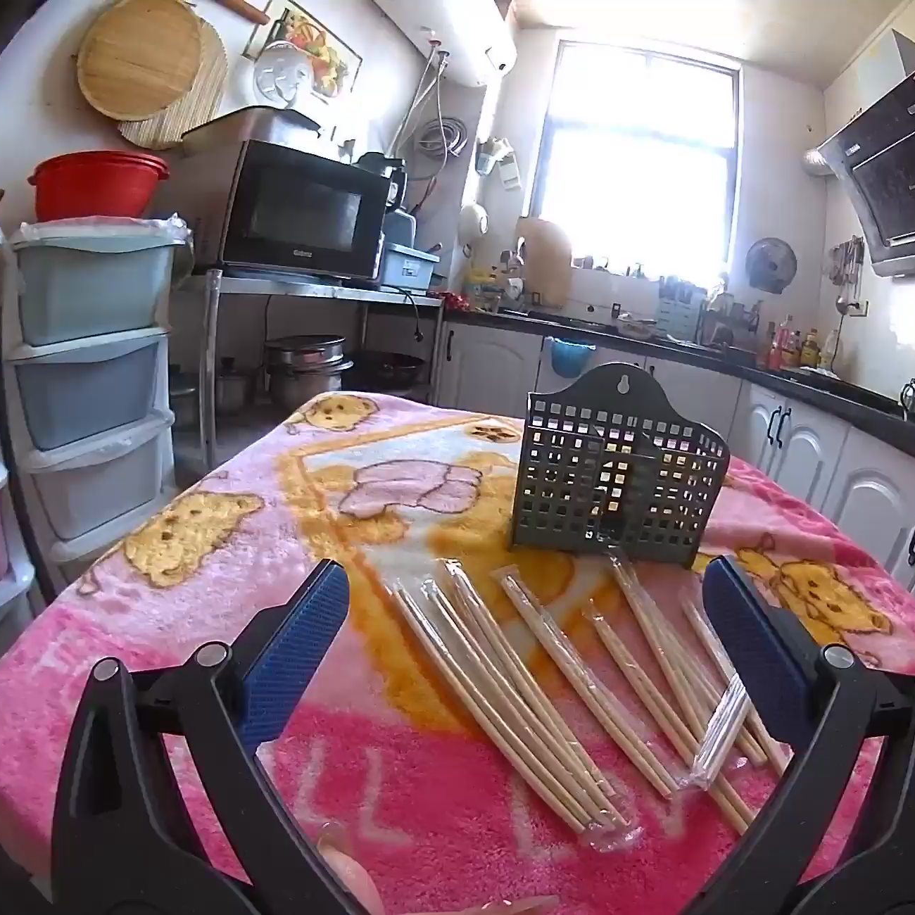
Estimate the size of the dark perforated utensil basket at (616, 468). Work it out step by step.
True size ≈ 16.5 cm
Edges: (613, 546), (635, 367)
Apparent size = sqrt((635 - 613)^2 + (546 - 367)^2) = 180 px
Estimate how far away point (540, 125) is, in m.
1.928
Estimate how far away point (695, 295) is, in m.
2.010
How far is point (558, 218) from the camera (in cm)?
213.5
